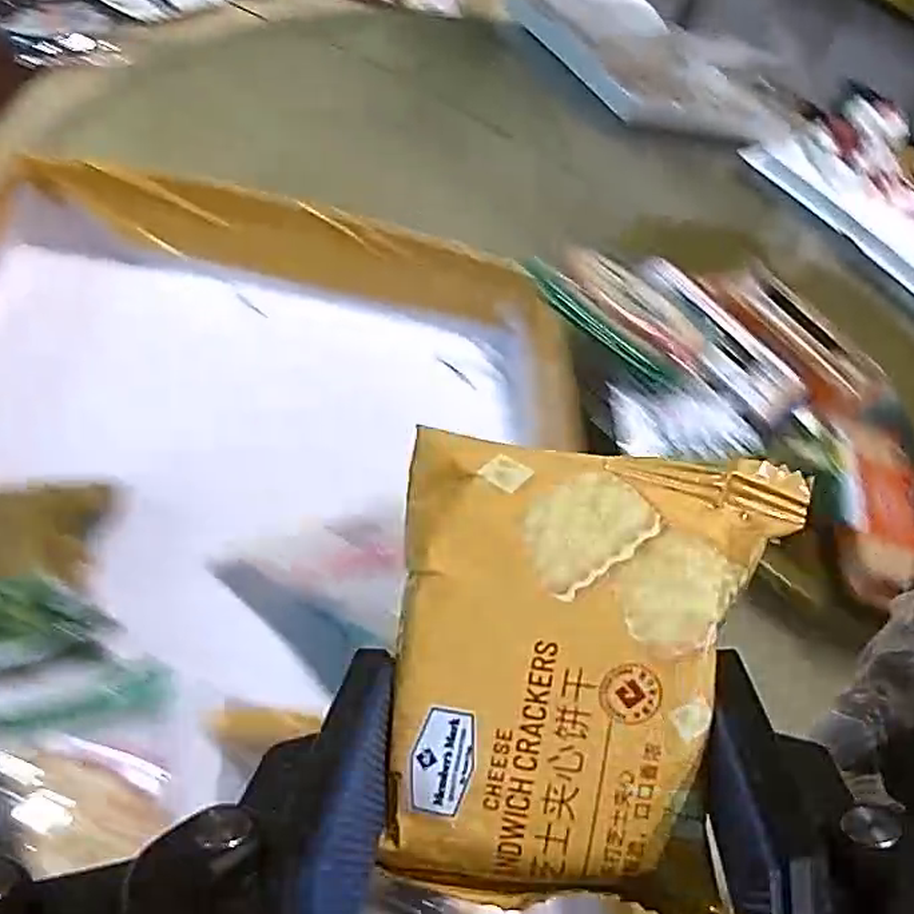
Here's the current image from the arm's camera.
Operator: From the camera's view, compared with the gold-rimmed tray seen at (277, 235), is the yellow cheese cracker packet right or left?
Robot: right
Operator: Is the gold-rimmed tray seen at (277, 235) positioned nearer to the camera than the yellow cheese cracker packet, or farther away from it? Answer with closer or farther.
Robot: farther
Operator: In terms of width, is the yellow cheese cracker packet larger than 0.077 m?
Robot: Nope
Operator: Does the yellow cheese cracker packet need to move down or up in the image so that it reaches the gold-rimmed tray seen at (277, 235)?
Robot: up
